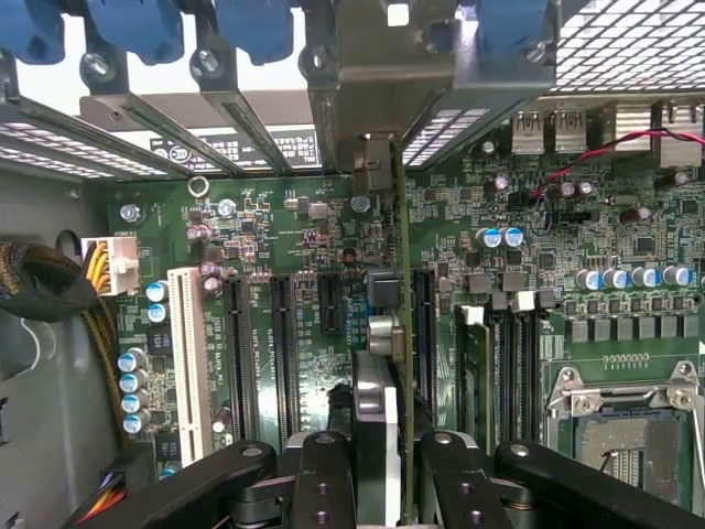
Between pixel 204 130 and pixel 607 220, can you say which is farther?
pixel 607 220

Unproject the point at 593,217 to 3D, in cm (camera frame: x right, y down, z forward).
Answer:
(10.8, -2.3, 19.2)

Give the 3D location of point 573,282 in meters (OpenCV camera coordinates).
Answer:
(0.101, 0.006, 0.196)

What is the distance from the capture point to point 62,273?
5.91 inches

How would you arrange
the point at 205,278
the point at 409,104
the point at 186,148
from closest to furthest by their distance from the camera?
the point at 409,104 < the point at 186,148 < the point at 205,278

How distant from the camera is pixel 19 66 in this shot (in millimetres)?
78

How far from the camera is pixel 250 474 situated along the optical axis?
0.304ft

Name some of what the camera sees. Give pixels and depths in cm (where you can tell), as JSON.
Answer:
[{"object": "gpu", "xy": [375, 402]}, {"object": "motherboard", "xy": [264, 220], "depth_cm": 19.0}]

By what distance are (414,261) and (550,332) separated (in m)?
0.07

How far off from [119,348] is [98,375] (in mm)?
13

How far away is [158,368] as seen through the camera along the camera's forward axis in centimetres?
19.2

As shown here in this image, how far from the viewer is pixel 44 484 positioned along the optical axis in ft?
0.50

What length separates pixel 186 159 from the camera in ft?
0.49

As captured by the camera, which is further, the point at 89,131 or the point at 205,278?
the point at 205,278

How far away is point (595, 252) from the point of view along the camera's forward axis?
19.5cm

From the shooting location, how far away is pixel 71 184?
0.17 m

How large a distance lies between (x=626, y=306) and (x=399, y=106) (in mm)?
161

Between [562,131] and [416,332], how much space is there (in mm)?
102
